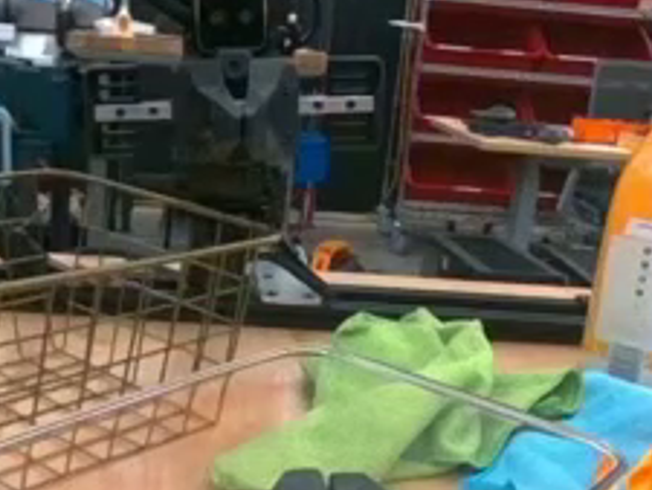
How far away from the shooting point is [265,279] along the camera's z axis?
0.780m

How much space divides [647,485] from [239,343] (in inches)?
13.29

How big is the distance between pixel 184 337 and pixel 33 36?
2.196m

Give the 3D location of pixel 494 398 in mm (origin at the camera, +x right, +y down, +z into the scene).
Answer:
(100, 93, 568)

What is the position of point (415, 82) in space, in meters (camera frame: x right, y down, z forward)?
(0.390, -0.718, 4.373)

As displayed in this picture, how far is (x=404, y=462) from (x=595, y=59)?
4.137 metres

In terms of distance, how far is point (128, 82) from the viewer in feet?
1.934

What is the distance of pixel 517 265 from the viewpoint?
7.947 feet

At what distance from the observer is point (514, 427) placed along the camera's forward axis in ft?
1.835

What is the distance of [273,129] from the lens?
1.838 feet

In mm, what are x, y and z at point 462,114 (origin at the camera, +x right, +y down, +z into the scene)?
(602, -578, 4403)

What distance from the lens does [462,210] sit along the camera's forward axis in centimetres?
462.8

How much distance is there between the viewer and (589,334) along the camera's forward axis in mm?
676

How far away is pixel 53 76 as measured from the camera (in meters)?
2.621

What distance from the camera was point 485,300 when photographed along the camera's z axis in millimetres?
827

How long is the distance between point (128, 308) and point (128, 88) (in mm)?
205
